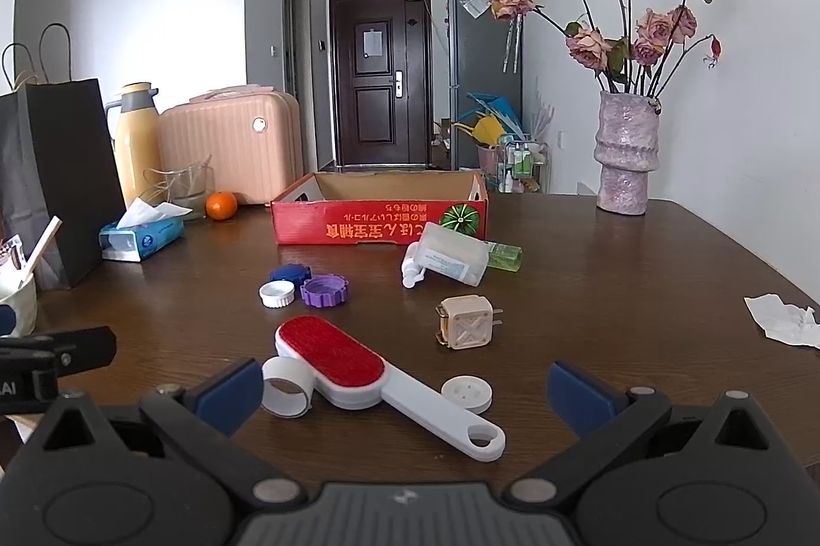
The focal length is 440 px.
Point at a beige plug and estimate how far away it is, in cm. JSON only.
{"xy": [469, 322], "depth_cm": 39.7}
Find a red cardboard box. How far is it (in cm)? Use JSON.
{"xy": [328, 208], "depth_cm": 64.1}
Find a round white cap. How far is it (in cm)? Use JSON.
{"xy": [472, 393], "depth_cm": 33.3}
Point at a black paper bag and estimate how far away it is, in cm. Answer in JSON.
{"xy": [47, 133], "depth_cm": 48.1}
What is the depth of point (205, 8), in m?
2.585
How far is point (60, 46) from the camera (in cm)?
267.8
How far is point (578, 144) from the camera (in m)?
1.777
